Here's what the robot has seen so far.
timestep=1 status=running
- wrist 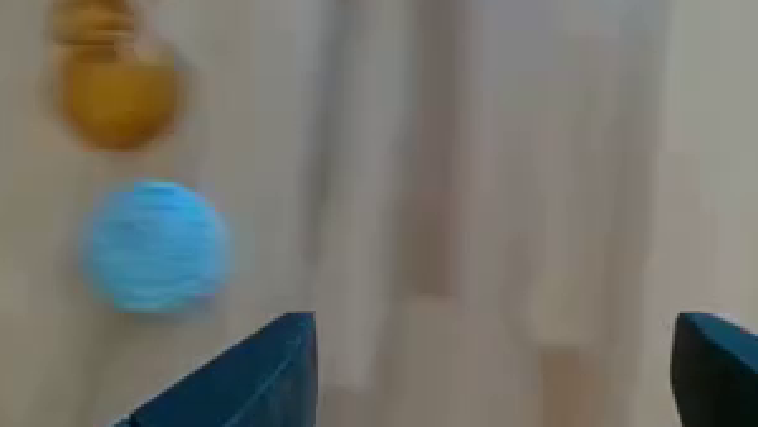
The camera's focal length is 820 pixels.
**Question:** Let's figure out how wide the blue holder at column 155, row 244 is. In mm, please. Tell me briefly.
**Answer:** About 67 mm.

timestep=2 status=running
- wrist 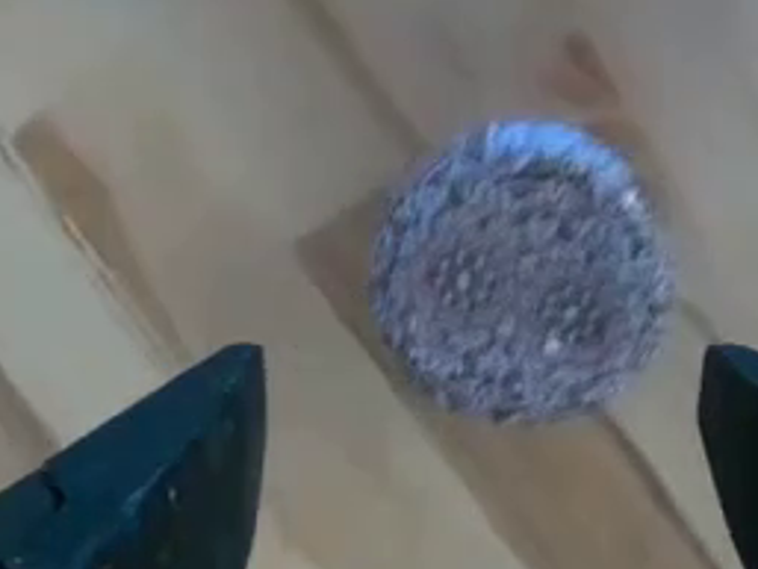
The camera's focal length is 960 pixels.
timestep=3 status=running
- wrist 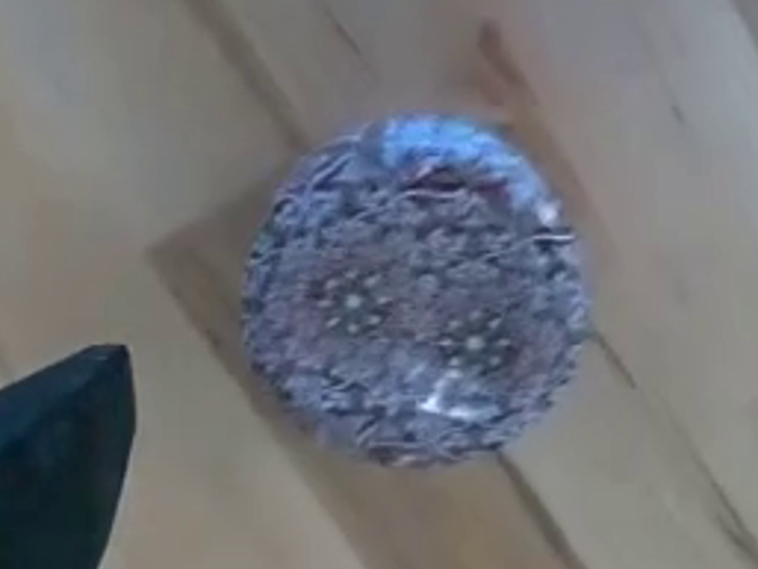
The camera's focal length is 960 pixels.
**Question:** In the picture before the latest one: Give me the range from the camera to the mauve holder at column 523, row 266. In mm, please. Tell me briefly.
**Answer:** Approximately 191 mm.

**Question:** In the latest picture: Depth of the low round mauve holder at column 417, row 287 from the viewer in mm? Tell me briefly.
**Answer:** About 164 mm.

